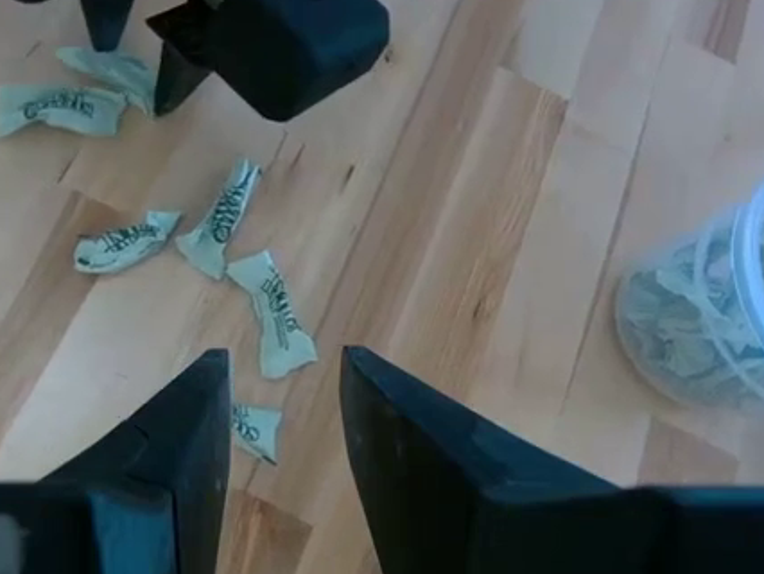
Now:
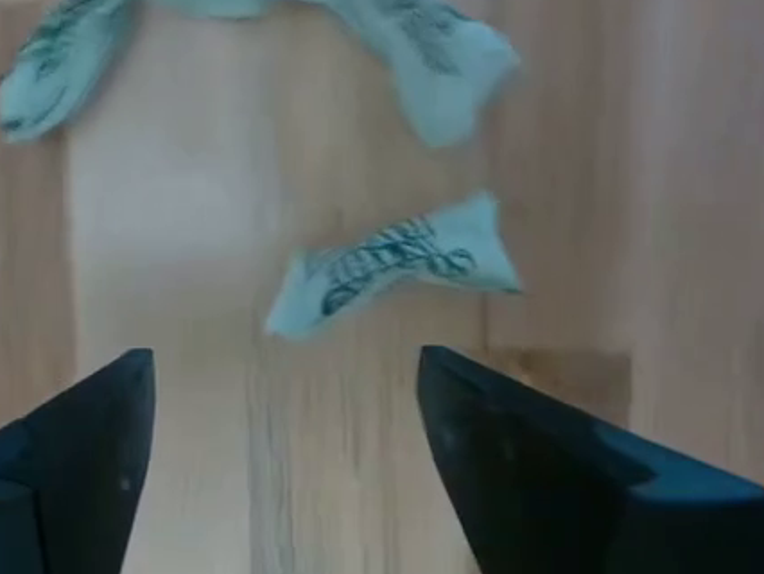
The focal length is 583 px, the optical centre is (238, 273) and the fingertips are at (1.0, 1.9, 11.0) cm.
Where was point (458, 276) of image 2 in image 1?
[249, 440]
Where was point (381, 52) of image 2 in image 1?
[261, 324]
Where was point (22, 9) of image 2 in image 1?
[111, 213]
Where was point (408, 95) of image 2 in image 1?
[264, 348]
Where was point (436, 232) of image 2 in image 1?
[249, 415]
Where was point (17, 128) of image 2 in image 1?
[84, 264]
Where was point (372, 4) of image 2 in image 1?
[267, 302]
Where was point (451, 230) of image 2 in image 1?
[256, 418]
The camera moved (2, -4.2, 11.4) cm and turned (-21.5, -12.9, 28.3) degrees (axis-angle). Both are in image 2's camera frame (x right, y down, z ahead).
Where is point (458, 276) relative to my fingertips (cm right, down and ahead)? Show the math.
Same point in image 1: (249, 440)
Lens distortion: small
Corrected for the turn = (249, 440) rotated by (21.5, 12.9, -28.3) degrees = (403, 169)
Disparity in y = 169 − 276 = -107 px
Pixels from centre = 169 − 273 = -104 px
Depth = (focal length × move down − pixels from centre × move ahead) / disparity = (583 × (-4.2) − (-104) × 11.4) / (-107) = (-2448.6 − (-1185.6)) / (-107) = -1263 / (-107) = 11.8 cm
Right of the camera = (x − centre x) × depth / focal length = (458 − 238) × 11.8 / 583 = 4.5 cm
Down from the camera = (y − centre y) × depth / focal length = (276 − 273) × 11.8 / 583 = 0.1 cm
Offset = (right, down, depth) − fingertips = (4.5, 0.1, 11.8) − (1.0, 1.9, 11.0) = (3.5, -1.8, 0.8) cm
Is that point where the fingertips would close? maybe
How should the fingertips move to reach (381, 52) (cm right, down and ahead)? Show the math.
Same point in image 1: (261, 324)
Lens distortion: small, but the shift is too small to rely on once the turn is undone
Depth ≈ 12.6 cm
Right of the camera = (x − centre x) × depth / focal length = (381 − 238) × 12.6 / 583 = 3.1 cm
Down from the camera = (y − centre y) × depth / focal length = (52 − 273) × 12.6 / 583 = -4.8 cm
Offset = (right, down, depth) − fingertips = (3.1, -4.8, 12.6) − (1.0, 1.9, 11.0) = (2.1, -6.7, 1.6) cm
Is that point where the fingertips would close? no
